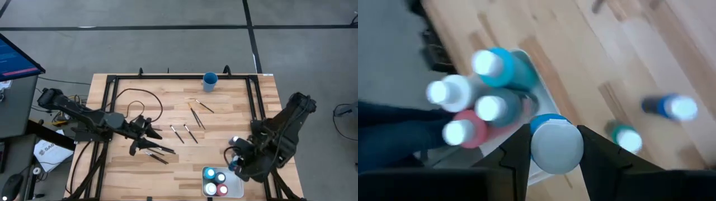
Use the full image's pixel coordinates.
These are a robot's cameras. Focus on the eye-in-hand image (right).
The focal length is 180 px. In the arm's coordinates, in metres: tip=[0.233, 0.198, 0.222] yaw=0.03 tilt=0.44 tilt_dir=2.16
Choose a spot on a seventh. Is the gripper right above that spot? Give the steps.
Seventh: at (557, 146)
Going straight down, the gripper lands at: (554, 132)
Error right in the picture ≈ 0.005 m
Error up in the picture ≈ -0.004 m
Picture right, in the arm's axes = (cos(yaw), sin(yaw)) = (cos(0.03), sin(0.03)) = (1.000, 0.030)
Picture up, in the arm's axes = (-sin(yaw), cos(yaw)) = (-0.030, 1.000)
Move = error right · picture right + error up · picture up = 0.005 · (1.000, 0.030) + (-0.004) · (-0.030, 1.000) = (0.005, -0.004) m
Target = tip + move = (0.233, 0.198) + (0.005, -0.004) = (0.238, 0.194) m
Length of the move = √(0.005² + (-0.004)²) = 0.006 m
Lined up (within 0.02 m)? 0.006 < 0.02, so yes
